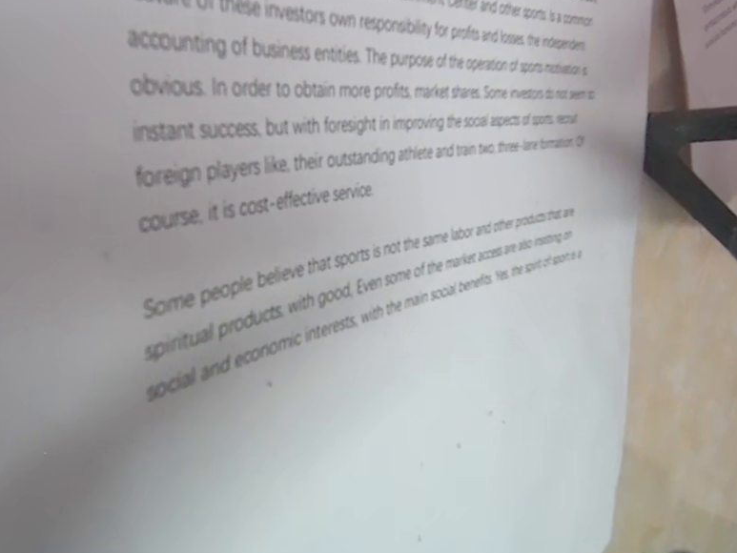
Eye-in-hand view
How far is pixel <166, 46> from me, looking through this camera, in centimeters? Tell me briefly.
Seen from the camera, pixel <166, 46> lies at a depth of 9.7 cm.
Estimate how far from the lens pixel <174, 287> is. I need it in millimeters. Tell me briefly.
Pixel <174, 287> lies at roughly 104 mm from the camera.
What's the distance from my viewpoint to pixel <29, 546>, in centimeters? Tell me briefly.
From the lens, pixel <29, 546> is about 9.6 cm away.
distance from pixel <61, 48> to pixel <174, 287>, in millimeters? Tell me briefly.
Pixel <61, 48> and pixel <174, 287> sit about 38 mm from each other.
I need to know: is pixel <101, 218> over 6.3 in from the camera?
no
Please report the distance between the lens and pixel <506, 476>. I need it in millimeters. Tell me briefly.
Pixel <506, 476> sits 192 mm from the camera.
